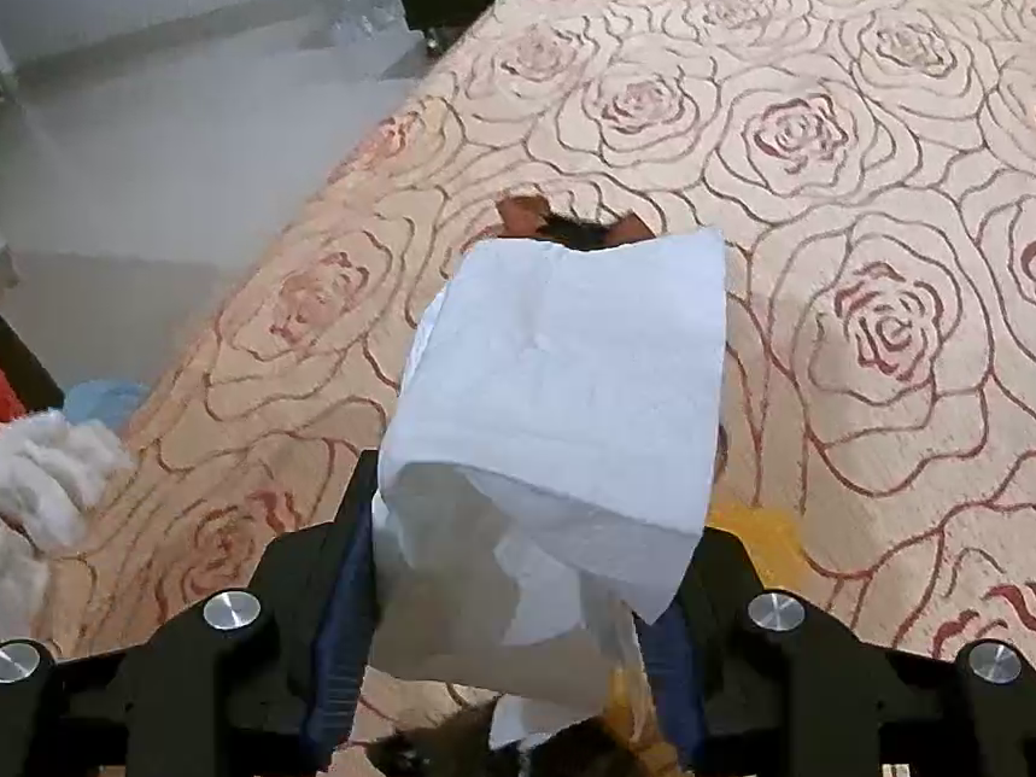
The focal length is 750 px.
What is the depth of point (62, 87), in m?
2.676
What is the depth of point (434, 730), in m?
0.163
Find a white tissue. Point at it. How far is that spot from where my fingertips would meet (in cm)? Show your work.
Where the fingertips would meet: pixel (512, 499), depth ≈ 12.9 cm
White tissue: pixel (542, 503), depth ≈ 8.5 cm
Forward = object depth - fingertip depth = 8.5 - 12.9 = -4.4 cm
Right of the fingertips ≈ 0.3 cm
Down from the fingertips ≈ -1.2 cm
Total distance = sqrt(forward^2 + right^2 + down^2) = sqrt((-4.4)^2 + 0.3^2 + (-1.2)^2) = 4.6 cm
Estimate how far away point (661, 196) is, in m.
0.350
